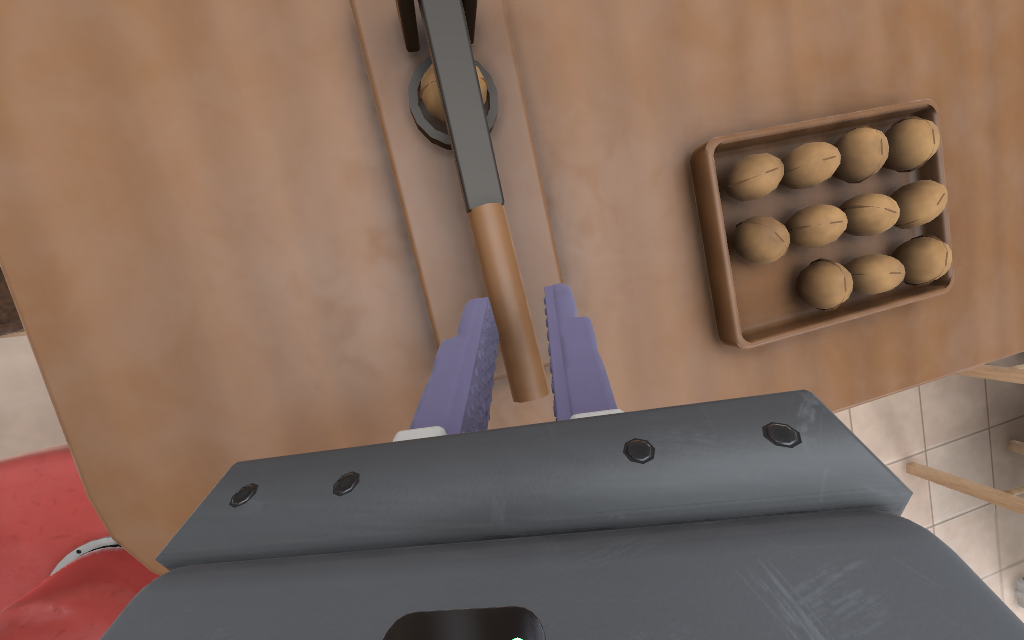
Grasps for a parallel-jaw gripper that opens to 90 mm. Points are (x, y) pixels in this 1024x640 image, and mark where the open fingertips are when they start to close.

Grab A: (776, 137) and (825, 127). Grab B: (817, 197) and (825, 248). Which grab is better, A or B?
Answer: B

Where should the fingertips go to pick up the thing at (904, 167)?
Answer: [[797, 102], [805, 161]]

